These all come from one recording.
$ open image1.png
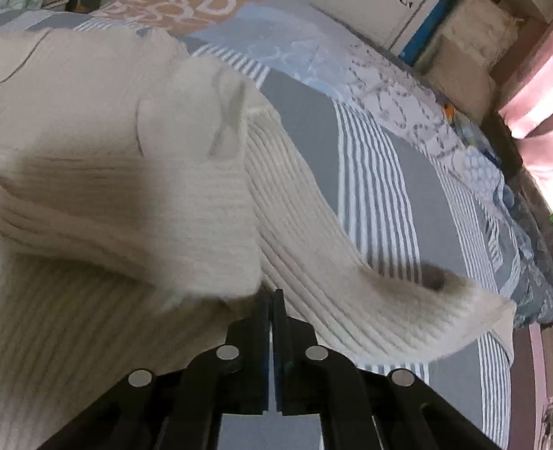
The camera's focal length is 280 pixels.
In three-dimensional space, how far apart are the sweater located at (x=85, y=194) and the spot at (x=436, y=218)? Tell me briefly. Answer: That's roughly 12.3 inches.
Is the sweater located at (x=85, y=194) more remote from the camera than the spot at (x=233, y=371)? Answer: yes
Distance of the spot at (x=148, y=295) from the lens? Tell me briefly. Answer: It's roughly 4.2 inches from the lens.
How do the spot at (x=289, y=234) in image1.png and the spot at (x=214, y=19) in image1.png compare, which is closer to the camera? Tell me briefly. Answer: That's the spot at (x=289, y=234) in image1.png.
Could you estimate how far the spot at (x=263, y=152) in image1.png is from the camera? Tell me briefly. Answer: Depth: 7.2 inches.
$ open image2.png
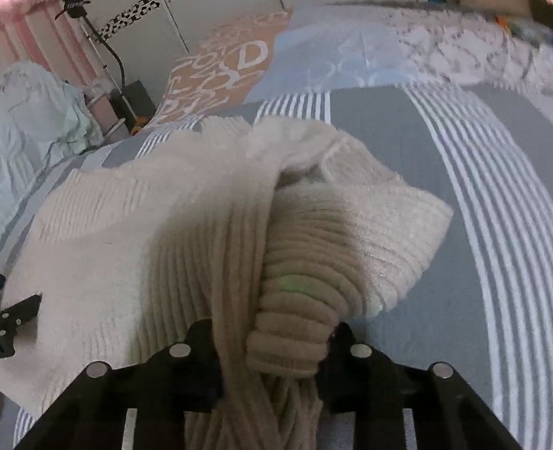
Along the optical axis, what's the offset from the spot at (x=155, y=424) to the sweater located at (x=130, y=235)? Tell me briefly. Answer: The sweater located at (x=130, y=235) sits 6.1 inches further back.
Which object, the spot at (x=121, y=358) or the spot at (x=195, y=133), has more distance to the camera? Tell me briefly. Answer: That would be the spot at (x=195, y=133).
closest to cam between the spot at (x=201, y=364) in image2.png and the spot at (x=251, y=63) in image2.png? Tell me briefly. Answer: Should be the spot at (x=201, y=364) in image2.png.
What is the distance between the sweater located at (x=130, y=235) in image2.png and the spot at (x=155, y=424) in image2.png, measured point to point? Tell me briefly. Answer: roughly 7.3 inches
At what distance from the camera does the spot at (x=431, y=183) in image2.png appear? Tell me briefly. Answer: That's 7.0 inches.
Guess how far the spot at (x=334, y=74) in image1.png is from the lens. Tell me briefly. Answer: Somewhere near 29.3 inches.
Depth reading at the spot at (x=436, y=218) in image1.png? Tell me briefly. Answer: Roughly 10.6 inches.
